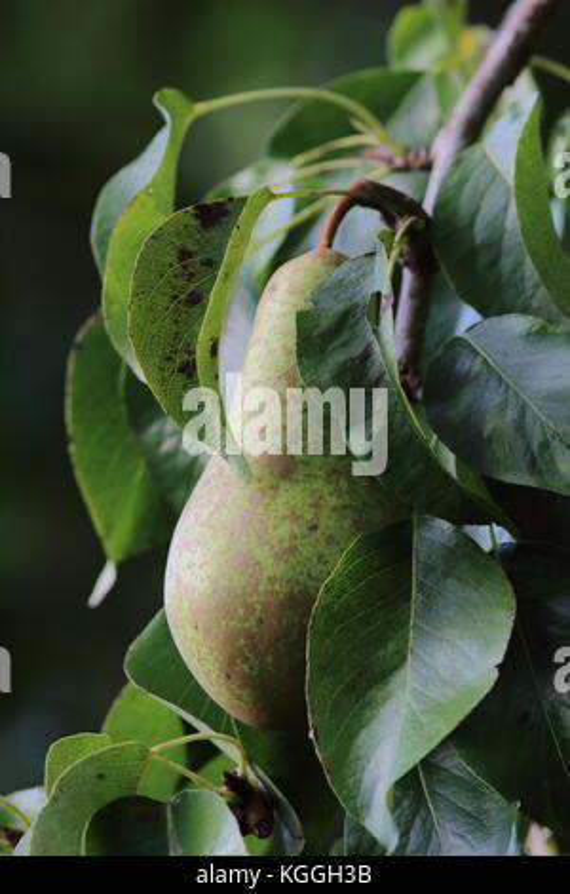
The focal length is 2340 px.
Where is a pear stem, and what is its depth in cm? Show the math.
Position in the image: (373, 200)
Edges: (327, 217), (417, 202)
Span in the image = √((417 − 327)² + (217 − 202)²) = 91 px
Real span ≈ 2.2 cm
Depth = focal length × real span ÷ span in the image = 2340 × 2.2 ÷ 91 = 56.6 cm
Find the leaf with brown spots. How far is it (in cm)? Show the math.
Position in the image: (189, 293)
Edges: (156, 398), (217, 200)
Span in the image = √((217 − 156)² + (398 − 200)²) = 207 px
Real span ≈ 4.5 cm
Depth = focal length × real span ÷ span in the image = 2340 × 4.5 ÷ 207 = 50.9 cm
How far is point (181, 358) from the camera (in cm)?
50.1
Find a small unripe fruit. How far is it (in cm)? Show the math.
Position in the image: (265, 535)
Edges: (238, 718), (310, 253)
Span in the image = √((310 − 238)² + (718 − 253)²) = 471 px
Real span ≈ 10.2 cm
Depth = focal length × real span ÷ span in the image = 2340 × 10.2 ÷ 471 = 50.7 cm
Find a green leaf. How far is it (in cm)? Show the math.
Position in the image: (399, 655)
Edges: (350, 811), (445, 525)
Span in the image = √((445 − 350)² + (811 − 525)²) = 301 px
Real span ≈ 6.3 cm
Depth = focal length × real span ÷ span in the image = 2340 × 6.3 ÷ 301 = 49.0 cm
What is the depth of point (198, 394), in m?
0.497
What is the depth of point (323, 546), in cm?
50.7
